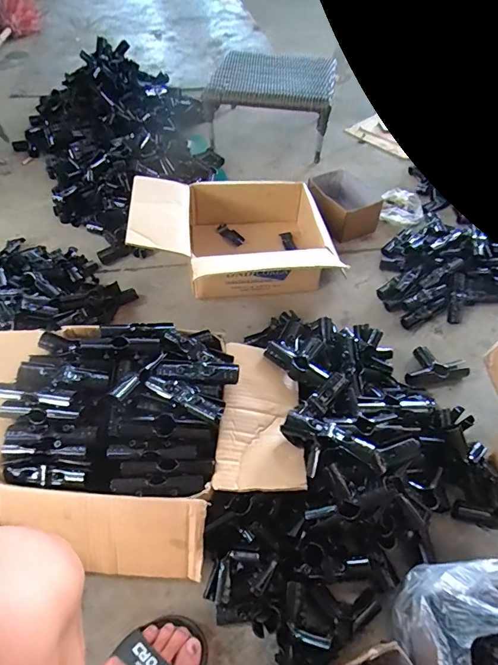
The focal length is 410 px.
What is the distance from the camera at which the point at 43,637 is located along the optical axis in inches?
9.59

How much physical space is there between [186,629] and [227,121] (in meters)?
1.612

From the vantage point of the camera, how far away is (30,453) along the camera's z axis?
1.944ft

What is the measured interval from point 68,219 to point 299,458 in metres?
0.952

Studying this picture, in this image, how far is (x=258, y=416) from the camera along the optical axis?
2.174 ft

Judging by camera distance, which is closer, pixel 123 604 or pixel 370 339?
pixel 123 604

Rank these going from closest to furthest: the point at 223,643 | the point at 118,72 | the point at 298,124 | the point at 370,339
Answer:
the point at 223,643
the point at 370,339
the point at 118,72
the point at 298,124

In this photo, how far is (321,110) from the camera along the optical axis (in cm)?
130.0

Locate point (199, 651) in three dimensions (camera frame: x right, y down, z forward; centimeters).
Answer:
(-6.7, 42.9, 54.9)

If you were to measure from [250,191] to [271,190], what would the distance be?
57 mm

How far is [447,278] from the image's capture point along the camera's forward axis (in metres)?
1.014

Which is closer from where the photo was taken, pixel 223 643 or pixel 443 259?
pixel 223 643

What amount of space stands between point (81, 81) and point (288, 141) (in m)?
0.734

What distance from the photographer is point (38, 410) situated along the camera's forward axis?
60.6 centimetres

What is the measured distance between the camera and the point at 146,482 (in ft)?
1.904

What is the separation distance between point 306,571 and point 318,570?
20 millimetres

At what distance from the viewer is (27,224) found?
116.7 centimetres

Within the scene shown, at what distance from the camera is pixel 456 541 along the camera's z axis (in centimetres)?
68.1

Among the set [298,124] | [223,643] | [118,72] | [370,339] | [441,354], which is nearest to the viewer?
[223,643]

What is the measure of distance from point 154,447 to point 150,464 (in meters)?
0.024

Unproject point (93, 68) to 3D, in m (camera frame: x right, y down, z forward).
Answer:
(-0.521, -0.880, 1.361)

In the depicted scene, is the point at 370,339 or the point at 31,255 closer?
the point at 370,339

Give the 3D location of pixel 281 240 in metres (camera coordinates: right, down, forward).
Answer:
(0.090, -0.255, 1.132)
